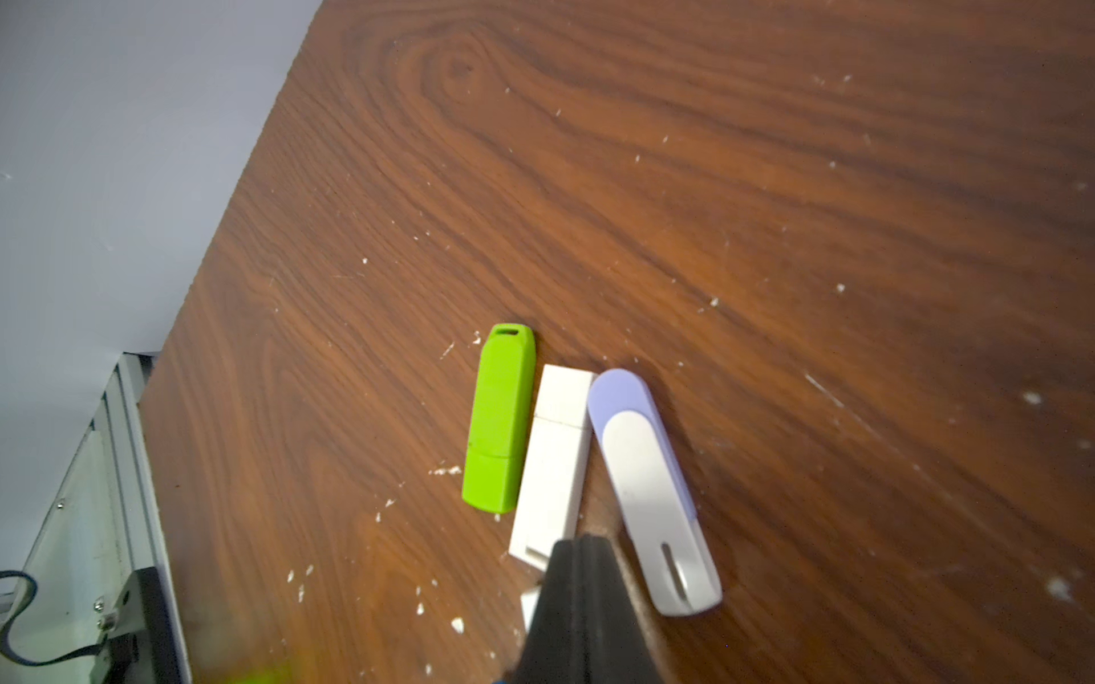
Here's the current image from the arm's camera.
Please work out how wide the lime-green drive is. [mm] A grasp on the lime-green drive requires a jaw opening of about 20mm.
